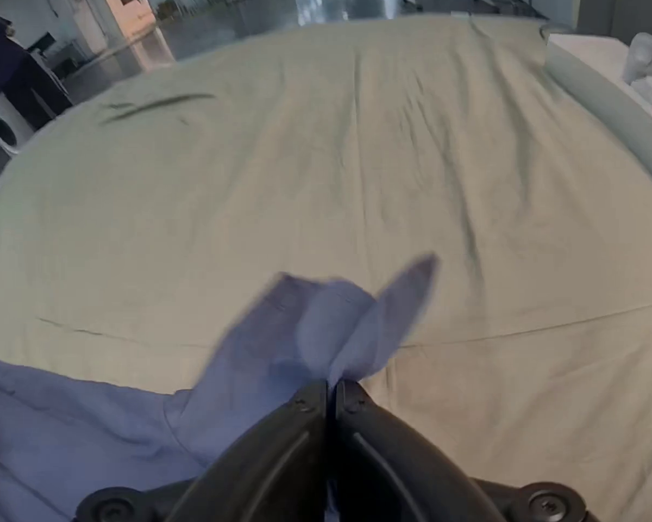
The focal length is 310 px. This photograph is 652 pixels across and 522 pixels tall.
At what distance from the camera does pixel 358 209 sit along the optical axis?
27.8 centimetres

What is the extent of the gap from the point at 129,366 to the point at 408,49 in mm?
612

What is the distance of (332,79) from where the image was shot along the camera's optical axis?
0.42 meters

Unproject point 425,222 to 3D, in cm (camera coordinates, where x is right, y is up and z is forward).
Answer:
(8.6, 3.3, 25.8)

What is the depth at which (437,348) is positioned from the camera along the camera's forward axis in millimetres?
203

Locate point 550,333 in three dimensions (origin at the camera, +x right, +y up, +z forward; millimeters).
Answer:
(167, -55, 188)

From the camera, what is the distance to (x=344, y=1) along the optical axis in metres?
2.50

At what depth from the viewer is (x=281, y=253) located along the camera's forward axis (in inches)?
10.53

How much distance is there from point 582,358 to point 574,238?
11.0 cm

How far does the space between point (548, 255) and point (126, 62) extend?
516.9cm

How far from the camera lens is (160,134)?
1.443ft

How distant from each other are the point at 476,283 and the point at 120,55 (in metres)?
6.06

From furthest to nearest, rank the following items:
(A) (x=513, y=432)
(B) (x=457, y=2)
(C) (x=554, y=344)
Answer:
1. (B) (x=457, y=2)
2. (C) (x=554, y=344)
3. (A) (x=513, y=432)

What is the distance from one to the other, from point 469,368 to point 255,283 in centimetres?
18.0

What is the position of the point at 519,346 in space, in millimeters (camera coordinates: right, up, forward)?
(139, -62, 190)

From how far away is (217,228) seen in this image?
29.8cm

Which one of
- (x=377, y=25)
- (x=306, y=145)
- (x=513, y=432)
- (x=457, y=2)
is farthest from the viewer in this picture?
(x=457, y=2)

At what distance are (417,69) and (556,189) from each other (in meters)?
0.29

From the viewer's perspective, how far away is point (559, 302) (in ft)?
0.65

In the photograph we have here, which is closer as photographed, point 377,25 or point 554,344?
point 554,344

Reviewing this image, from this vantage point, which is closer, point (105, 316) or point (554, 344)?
point (554, 344)

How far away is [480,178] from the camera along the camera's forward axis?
27.3 centimetres
